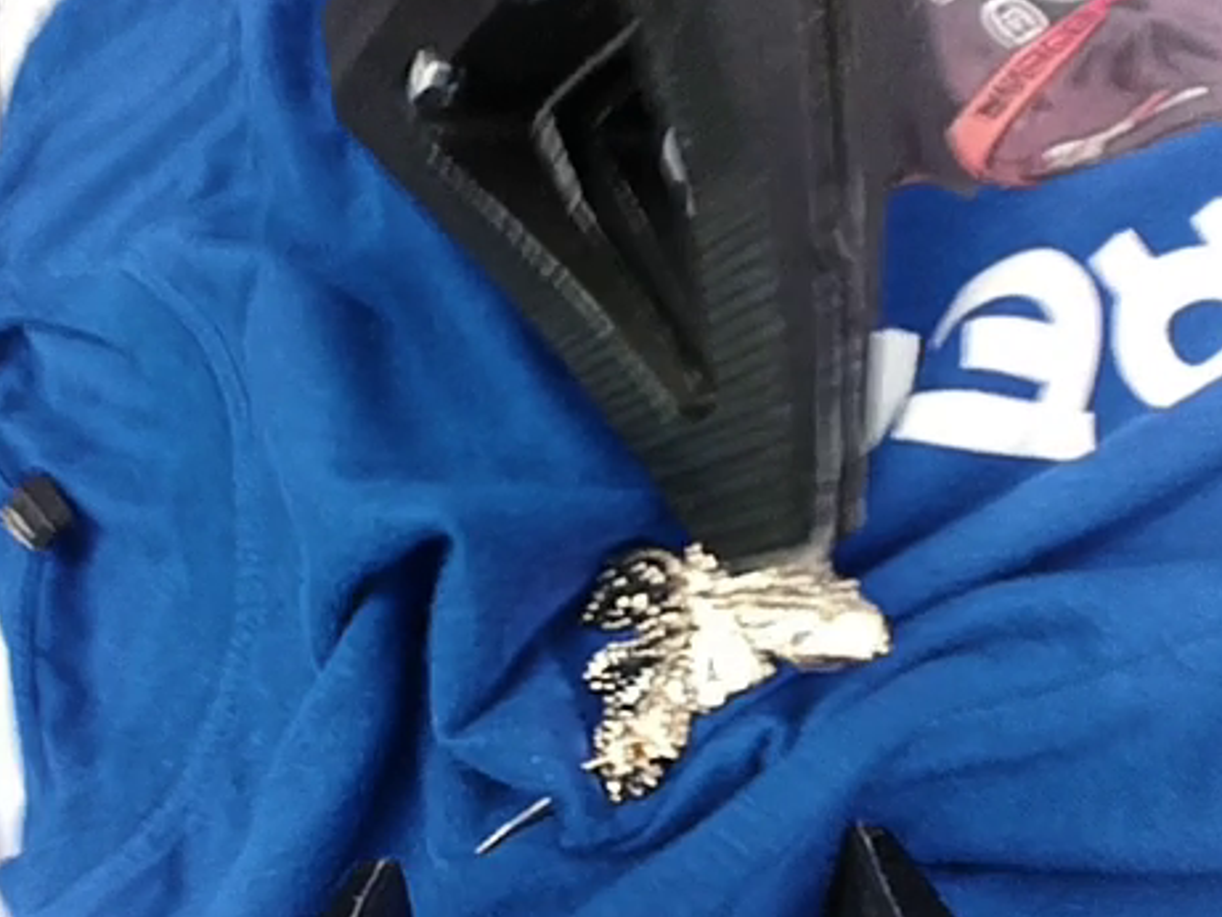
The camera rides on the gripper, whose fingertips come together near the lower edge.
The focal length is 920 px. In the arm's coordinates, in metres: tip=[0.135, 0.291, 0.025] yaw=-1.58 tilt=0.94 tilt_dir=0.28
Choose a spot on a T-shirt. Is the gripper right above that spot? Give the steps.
T-shirt: pixel (1151, 730)
Going straight down, the gripper lands at: (601, 901)
Gap right in the image: about 0.064 m
Gap up in the image: about 0.014 m
Image right, in the arm's axes = (cos(yaw), sin(yaw)) = (cos(-1.58), sin(-1.58)) = (-0.009, -1.000)
Image up, in the arm's axes = (-sin(yaw), cos(yaw)) = (1.000, -0.009)
Move = gap right * image right + gap up * image up = 0.064 * (-0.009, -1.000) + 0.014 * (1.000, -0.009) = (0.013, -0.064) m
Goal = tip + move = (0.135, 0.291) + (0.013, -0.064) = (0.148, 0.227) m
Distance to move = sqrt(0.013^2 + (-0.064)^2) = 0.065 m
Lined up (within 0.02 m)? 0.065 >= 0.02, so no
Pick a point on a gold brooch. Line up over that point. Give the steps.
Gold brooch: pixel (709, 632)
Going straight down, the gripper lands at: (601, 901)
Gap right in the image: about 0.015 m
Gap up in the image: about 0.030 m
Image right, in the arm's axes = (cos(yaw), sin(yaw)) = (cos(-1.58), sin(-1.58)) = (-0.009, -1.000)
Image up, in the arm's axes = (-sin(yaw), cos(yaw)) = (1.000, -0.009)
Move = gap right * image right + gap up * image up = 0.015 * (-0.009, -1.000) + 0.030 * (1.000, -0.009) = (0.030, -0.015) m
Goal = tip + move = (0.135, 0.291) + (0.030, -0.015) = (0.165, 0.276) m
Distance to move = sqrt(0.030^2 + (-0.015)^2) = 0.034 m
Lined up already (within 0.02 m)? 0.034 >= 0.02, so no
